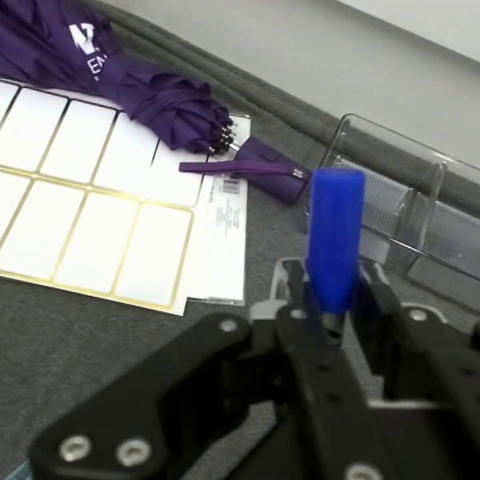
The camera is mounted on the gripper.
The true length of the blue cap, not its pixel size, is 4.7 cm.
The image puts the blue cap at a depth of 15.6 cm.
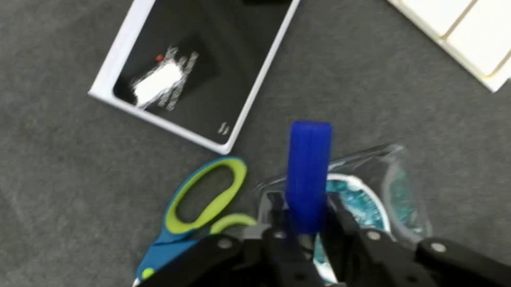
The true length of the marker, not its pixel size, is 4.7 cm.
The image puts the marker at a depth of 15.6 cm.
